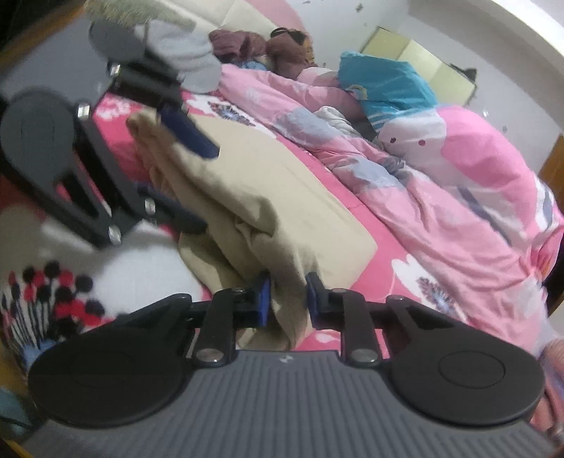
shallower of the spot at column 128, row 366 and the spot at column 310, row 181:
The spot at column 128, row 366
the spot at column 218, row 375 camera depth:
4.8 centimetres
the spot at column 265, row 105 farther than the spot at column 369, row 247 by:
38.0 centimetres
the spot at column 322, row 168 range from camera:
68.1 centimetres
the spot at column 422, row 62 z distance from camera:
180.0 centimetres
